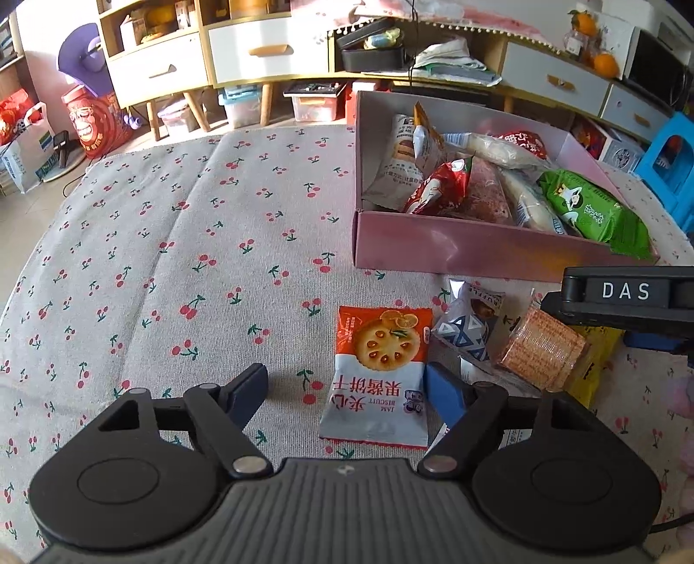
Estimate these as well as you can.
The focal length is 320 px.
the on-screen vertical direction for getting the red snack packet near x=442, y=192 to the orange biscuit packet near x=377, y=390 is down
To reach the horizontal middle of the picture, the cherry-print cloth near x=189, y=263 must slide right.
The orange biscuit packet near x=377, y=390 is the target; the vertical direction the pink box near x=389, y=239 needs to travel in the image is down.
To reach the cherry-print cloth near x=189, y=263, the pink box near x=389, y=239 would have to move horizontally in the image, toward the left.
